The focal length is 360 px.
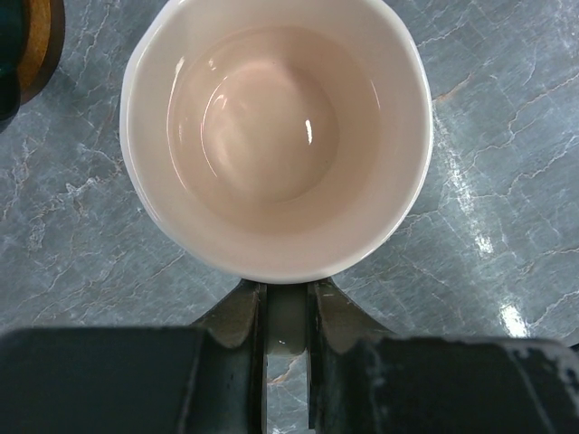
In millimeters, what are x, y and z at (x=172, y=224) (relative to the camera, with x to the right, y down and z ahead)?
(-36, 2, 103)

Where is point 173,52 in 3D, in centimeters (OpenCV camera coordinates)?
(-3.6, -4.9, 10.5)

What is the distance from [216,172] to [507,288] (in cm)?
19.1

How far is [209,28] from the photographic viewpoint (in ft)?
0.36

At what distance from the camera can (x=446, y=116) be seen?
19.2 centimetres

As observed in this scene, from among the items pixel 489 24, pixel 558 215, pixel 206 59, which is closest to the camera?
pixel 206 59

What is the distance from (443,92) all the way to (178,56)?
5.62 inches

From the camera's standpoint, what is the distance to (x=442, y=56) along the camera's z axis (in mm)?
185

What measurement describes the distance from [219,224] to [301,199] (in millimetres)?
36

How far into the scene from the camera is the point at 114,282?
221mm

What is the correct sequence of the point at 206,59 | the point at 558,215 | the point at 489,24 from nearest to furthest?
the point at 206,59 → the point at 489,24 → the point at 558,215

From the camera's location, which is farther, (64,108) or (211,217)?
(64,108)

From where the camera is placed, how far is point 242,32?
0.12 meters

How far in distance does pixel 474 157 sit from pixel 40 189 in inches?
9.90

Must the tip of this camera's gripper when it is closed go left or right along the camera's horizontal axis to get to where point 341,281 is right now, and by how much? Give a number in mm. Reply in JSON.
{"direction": "right", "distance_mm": 31}

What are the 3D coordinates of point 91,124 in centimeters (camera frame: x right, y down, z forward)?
(-11.4, -5.3, 19.7)

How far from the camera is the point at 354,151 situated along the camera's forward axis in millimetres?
131

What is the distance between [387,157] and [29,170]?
0.20 meters

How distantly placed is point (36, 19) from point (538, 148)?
271mm

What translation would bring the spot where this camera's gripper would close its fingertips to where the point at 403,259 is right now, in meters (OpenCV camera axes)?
(0.068, 0.005, 0.065)

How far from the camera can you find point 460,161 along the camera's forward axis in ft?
0.65

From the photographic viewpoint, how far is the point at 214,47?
0.382 feet

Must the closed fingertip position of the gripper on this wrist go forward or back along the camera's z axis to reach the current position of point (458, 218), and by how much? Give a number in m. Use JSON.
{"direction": "forward", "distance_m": 0.058}

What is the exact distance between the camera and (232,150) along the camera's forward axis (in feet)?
0.45

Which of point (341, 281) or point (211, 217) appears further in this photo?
point (341, 281)

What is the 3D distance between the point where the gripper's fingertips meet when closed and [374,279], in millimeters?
87
